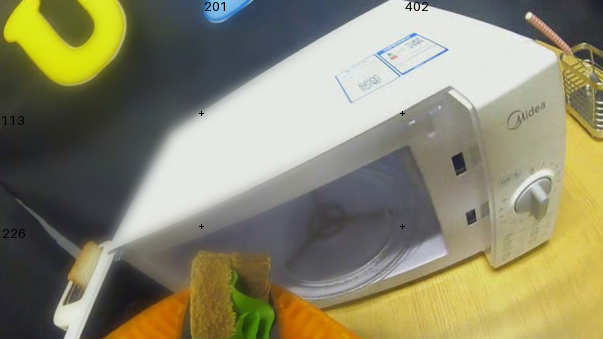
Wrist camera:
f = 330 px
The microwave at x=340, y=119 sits 22.4 cm from the camera.
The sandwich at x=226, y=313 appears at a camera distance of 10.2 cm.
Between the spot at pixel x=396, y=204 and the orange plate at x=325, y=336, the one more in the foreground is the orange plate at x=325, y=336.
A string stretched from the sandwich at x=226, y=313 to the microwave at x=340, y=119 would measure 16.5 cm.
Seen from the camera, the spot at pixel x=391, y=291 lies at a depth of 34.1 cm.
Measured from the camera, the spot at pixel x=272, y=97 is 34.1 cm away.
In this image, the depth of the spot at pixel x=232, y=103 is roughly 41.1 cm.
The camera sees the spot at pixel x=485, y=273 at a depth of 29.5 cm.
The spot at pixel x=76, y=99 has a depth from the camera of 61.0 cm.
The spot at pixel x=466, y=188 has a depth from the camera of 24.2 cm.
